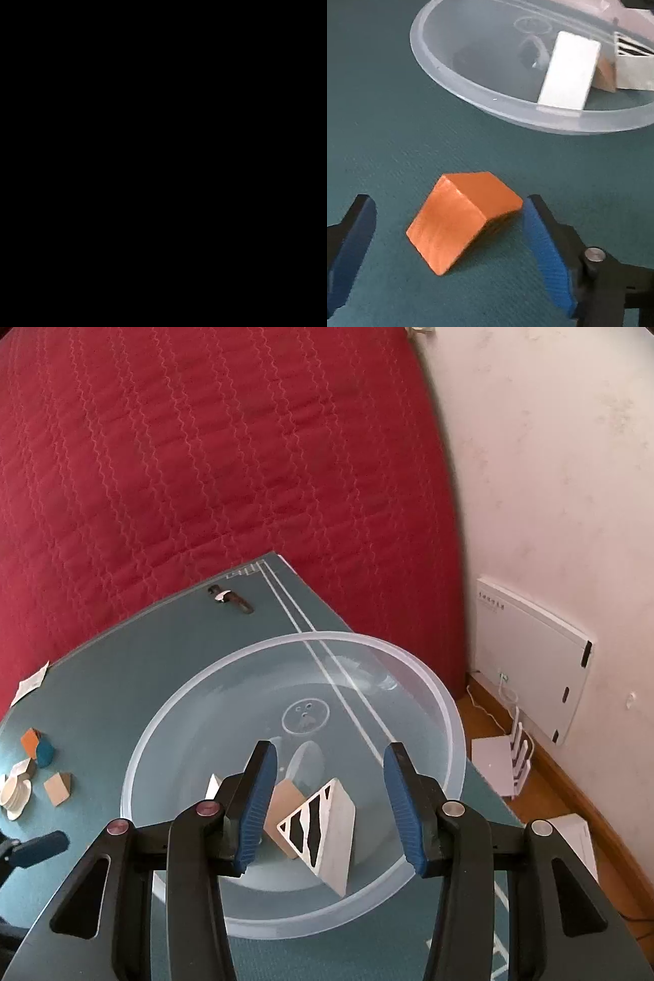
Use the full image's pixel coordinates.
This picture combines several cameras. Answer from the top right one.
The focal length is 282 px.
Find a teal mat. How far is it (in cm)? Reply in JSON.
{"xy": [358, 87], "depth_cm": 21.9}
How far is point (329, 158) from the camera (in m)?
0.172
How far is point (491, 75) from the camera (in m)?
0.211
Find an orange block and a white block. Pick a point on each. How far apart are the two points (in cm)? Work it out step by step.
Orange block: pixel (463, 222), depth ≈ 11.1 cm
White block: pixel (571, 69), depth ≈ 16.8 cm
Difference across the image ≈ 10.5 cm
Depth difference = 16.8 − 11.1 = 5.7 cm
Straight-line distance = √(difference across the image² + depth difference²) = √(10.5² + 5.7²) = 11.9 cm
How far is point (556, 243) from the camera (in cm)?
7.8
